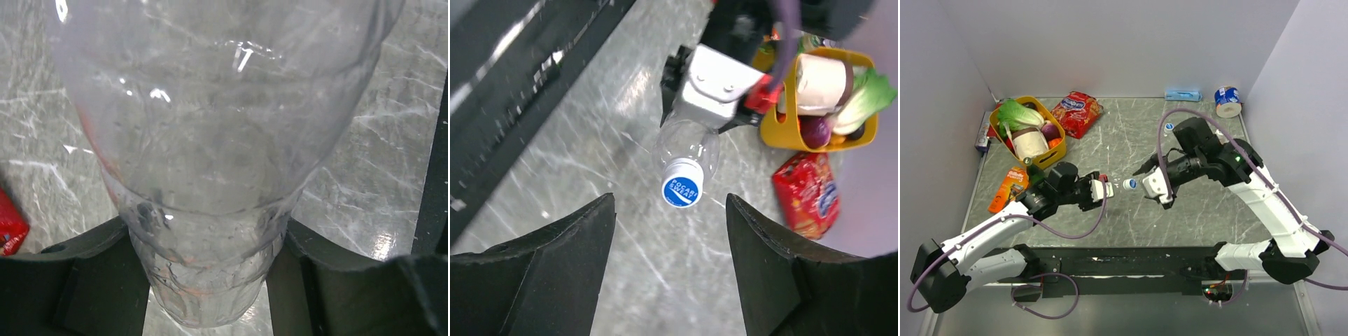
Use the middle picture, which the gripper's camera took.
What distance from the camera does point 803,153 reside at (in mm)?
688

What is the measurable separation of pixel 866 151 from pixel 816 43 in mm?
522

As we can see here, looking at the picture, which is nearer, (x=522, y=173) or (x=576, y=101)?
(x=522, y=173)

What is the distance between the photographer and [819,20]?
0.191 m

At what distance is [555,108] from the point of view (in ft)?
1.373

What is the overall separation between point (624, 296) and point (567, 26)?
451mm

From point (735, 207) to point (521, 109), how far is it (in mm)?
379

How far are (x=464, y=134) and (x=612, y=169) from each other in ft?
0.668

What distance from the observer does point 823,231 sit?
2.221ft

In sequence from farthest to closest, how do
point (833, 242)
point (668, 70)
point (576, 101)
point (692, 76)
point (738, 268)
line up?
1. point (833, 242)
2. point (576, 101)
3. point (668, 70)
4. point (692, 76)
5. point (738, 268)

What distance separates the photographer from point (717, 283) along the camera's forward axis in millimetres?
586

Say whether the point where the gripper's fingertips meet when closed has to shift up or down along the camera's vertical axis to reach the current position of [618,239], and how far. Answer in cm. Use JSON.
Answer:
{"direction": "down", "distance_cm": 10.6}

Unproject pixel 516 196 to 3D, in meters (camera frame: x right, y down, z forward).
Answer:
(-0.233, 0.043, 0.391)

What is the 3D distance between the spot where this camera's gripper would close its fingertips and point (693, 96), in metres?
0.077

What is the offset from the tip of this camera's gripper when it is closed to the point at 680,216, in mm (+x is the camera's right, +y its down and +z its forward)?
(8, 79, 383)

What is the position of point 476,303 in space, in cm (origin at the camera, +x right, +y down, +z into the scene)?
(-4.1, 2.8, 5.5)

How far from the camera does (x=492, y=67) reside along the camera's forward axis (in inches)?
14.50

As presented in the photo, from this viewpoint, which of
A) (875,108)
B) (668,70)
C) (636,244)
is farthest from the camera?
(875,108)

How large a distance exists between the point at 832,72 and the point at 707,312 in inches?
21.16

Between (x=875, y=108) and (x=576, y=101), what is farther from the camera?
(x=875, y=108)

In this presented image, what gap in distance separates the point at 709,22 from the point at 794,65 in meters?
0.324

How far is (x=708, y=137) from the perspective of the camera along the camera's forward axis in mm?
224

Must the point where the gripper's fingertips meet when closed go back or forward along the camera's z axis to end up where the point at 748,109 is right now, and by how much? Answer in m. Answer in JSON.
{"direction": "forward", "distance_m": 0.046}

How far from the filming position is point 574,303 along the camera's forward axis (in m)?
0.095

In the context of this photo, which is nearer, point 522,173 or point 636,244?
point 522,173

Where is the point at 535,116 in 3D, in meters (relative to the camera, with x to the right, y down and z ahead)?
(-0.213, -0.074, 0.405)

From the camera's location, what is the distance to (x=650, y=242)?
19.80 inches
